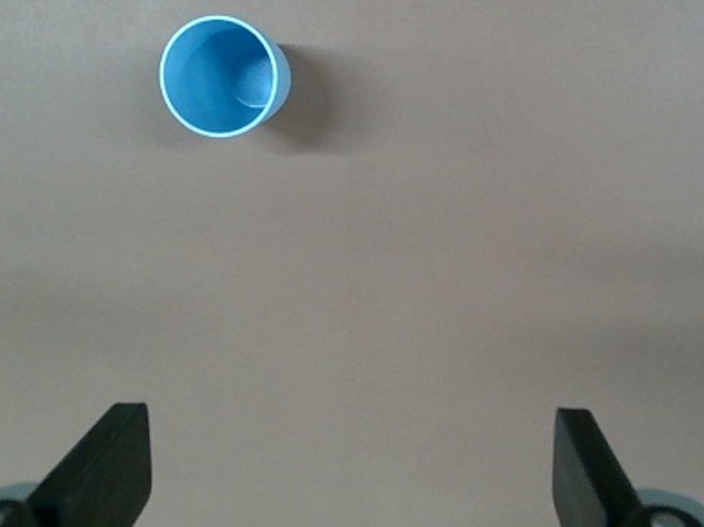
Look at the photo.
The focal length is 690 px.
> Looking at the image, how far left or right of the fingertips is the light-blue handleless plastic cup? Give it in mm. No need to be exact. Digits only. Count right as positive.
-125
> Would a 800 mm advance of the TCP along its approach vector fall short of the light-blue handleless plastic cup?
nope
